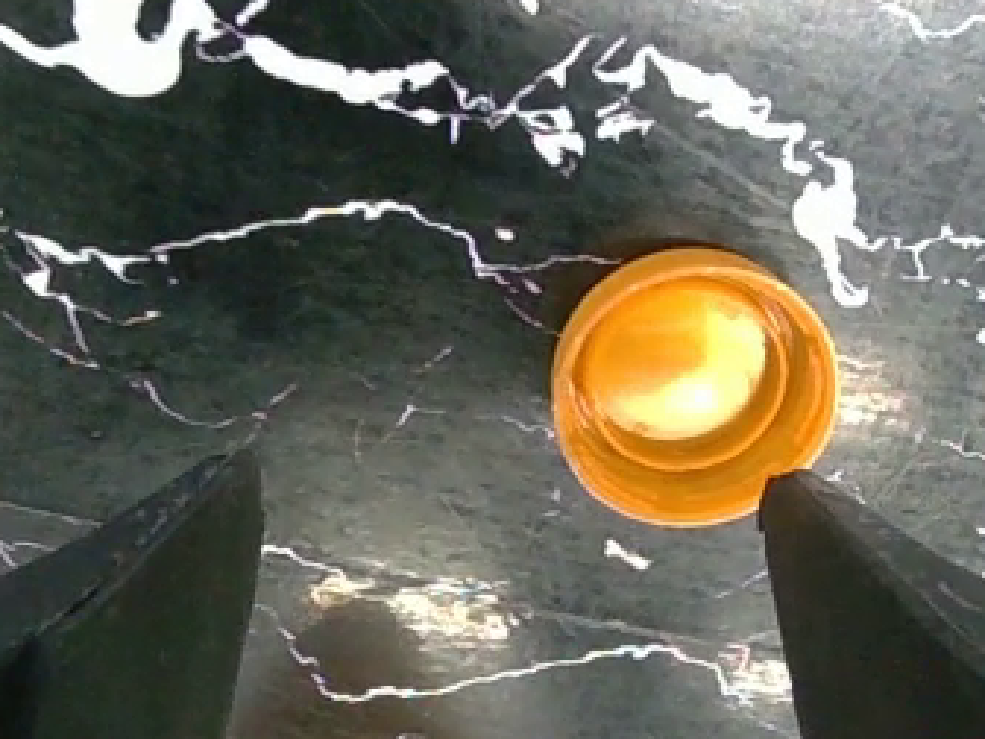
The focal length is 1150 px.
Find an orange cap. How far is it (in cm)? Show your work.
Pixel: (696, 368)
Opposite edges: (555, 387), (836, 387)
Apparent size = 836 − 555 = 281 px
Real size ≈ 4.1 cm
Depth = focal length × real size / apparent size = 1150 × 4.1 / 281 = 16.8 cm
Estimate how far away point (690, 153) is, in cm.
16.0
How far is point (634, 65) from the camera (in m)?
0.155
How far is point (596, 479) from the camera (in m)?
0.170
